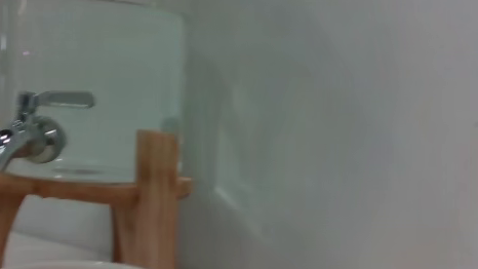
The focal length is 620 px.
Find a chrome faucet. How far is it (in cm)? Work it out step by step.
Location: (34, 138)
Edge pixels: (16, 116), (62, 148)
Size in the image = √((62 - 16)² + (148 - 116)²) = 56 px
Actual size ≈ 4.0 cm
Distance = focal length × actual size / size in the image = 620 × 4.0 / 56 = 44.3 cm
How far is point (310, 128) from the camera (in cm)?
53.0
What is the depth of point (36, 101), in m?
0.415
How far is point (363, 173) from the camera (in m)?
0.506
